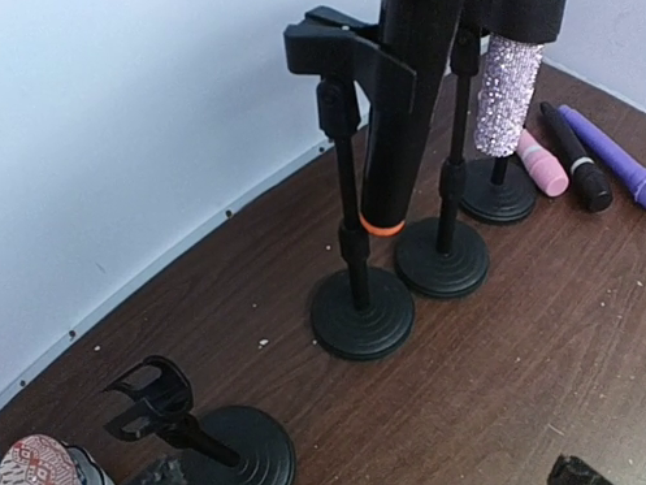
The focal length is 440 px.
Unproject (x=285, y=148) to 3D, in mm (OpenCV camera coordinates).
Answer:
(-56, -136, 627)

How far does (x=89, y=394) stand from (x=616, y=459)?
0.568 metres

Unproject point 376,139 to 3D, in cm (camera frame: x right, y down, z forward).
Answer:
(3.0, -5.9, 24.4)

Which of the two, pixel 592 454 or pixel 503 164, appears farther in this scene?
pixel 503 164

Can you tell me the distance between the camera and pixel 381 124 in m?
0.232

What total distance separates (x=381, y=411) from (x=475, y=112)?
495 mm

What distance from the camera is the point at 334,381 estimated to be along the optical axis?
419mm

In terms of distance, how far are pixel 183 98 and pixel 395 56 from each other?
1.159 ft

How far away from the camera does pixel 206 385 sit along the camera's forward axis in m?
0.433

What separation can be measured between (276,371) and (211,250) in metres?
0.190

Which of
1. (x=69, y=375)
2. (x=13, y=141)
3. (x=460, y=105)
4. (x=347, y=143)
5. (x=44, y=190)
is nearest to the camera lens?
(x=347, y=143)

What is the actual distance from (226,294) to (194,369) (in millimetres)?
97

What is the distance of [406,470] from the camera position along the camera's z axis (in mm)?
354

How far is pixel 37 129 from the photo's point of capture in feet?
1.201

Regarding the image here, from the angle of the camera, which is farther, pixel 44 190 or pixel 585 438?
pixel 44 190

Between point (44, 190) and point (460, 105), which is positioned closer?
point (460, 105)

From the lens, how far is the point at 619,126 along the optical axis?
23.90 inches

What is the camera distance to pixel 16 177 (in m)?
0.374

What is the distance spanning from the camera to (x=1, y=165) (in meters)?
0.356

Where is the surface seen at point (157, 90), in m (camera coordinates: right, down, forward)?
(-0.183, -0.167, 0.442)

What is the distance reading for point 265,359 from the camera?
1.458 feet

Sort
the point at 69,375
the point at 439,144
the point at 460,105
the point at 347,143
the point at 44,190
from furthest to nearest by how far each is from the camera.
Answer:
the point at 439,144 > the point at 69,375 > the point at 44,190 > the point at 460,105 > the point at 347,143

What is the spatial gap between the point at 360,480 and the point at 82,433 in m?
0.311
